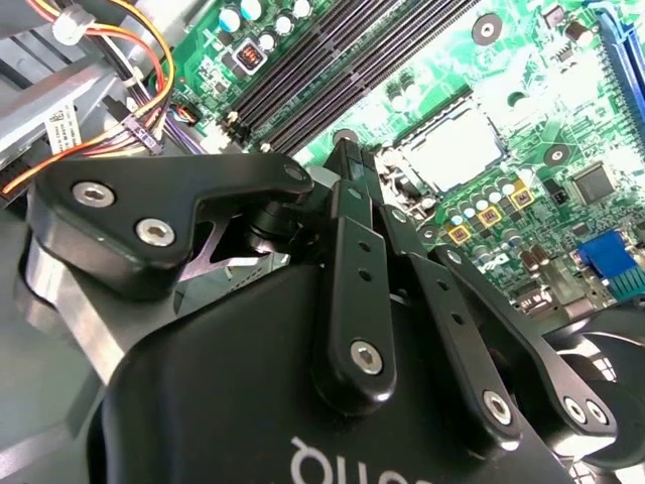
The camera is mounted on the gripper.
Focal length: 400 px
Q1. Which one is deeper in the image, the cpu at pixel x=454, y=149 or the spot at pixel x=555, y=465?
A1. the cpu at pixel x=454, y=149

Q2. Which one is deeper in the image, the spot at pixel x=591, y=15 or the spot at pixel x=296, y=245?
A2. the spot at pixel x=591, y=15

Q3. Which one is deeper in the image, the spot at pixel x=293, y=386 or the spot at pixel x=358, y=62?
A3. the spot at pixel x=358, y=62

